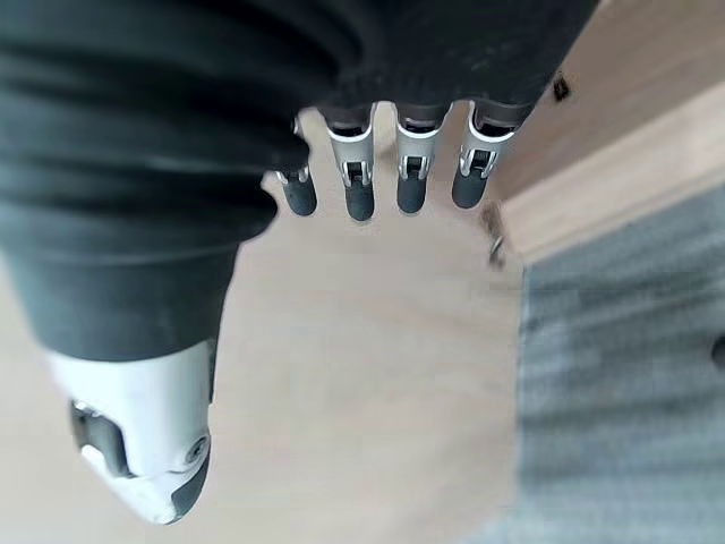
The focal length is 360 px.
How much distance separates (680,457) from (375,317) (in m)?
0.490

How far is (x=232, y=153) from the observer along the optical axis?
0.164 feet

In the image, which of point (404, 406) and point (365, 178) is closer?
point (365, 178)

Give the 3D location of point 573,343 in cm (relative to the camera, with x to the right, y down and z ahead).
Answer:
(38.1, 9.1, 60.2)

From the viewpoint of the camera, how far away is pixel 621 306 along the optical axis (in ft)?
1.855

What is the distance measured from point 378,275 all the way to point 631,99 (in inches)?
20.83

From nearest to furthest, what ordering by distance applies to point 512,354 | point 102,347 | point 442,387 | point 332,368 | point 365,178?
point 102,347 → point 365,178 → point 332,368 → point 442,387 → point 512,354

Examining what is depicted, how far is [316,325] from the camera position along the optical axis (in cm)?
30.8

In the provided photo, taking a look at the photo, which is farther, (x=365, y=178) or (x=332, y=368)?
(x=332, y=368)

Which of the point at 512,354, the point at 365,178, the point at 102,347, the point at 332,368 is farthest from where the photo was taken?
the point at 512,354

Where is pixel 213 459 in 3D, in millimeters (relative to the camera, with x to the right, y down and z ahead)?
(-92, 117, 248)

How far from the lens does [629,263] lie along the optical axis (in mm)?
569

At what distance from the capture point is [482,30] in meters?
0.054

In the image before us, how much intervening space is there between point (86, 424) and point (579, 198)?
2.285 ft

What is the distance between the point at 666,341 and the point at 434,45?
65.8 centimetres

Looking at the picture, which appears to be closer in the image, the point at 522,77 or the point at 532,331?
the point at 522,77

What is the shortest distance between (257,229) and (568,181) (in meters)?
0.680

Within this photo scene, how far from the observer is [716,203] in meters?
0.506

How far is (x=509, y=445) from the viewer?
0.541m

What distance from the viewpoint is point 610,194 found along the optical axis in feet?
1.823

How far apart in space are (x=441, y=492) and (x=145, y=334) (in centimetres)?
44.8

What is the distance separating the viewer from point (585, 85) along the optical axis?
59.9 centimetres

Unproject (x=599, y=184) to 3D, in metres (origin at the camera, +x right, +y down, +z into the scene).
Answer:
(0.400, -0.166, 0.566)
